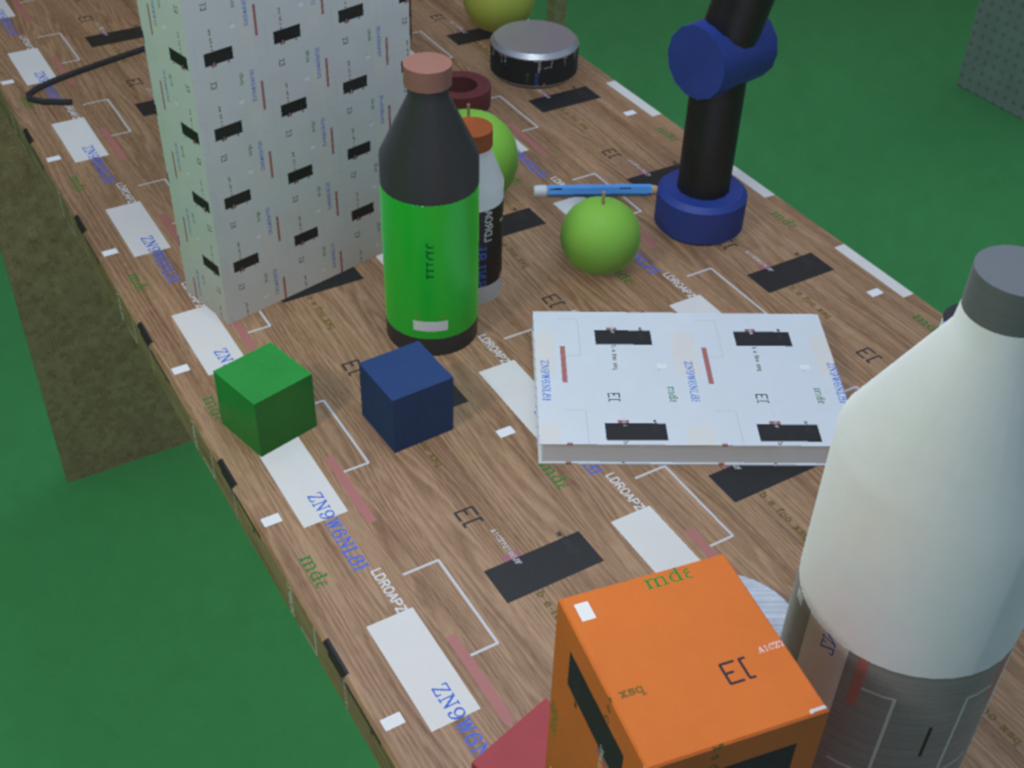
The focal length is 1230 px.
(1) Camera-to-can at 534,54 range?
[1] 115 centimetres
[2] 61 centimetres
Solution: [1]
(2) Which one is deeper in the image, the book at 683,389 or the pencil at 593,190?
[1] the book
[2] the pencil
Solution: [2]
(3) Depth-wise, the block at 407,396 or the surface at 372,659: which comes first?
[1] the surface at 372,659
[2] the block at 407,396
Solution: [1]
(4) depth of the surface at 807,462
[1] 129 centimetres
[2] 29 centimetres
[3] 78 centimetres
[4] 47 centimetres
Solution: [3]
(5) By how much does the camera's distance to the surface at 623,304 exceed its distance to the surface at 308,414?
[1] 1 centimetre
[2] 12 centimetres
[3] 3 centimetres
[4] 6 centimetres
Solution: [2]
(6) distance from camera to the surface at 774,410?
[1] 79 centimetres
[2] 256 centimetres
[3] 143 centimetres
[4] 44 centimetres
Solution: [1]
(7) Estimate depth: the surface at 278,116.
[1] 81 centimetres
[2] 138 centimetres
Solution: [1]
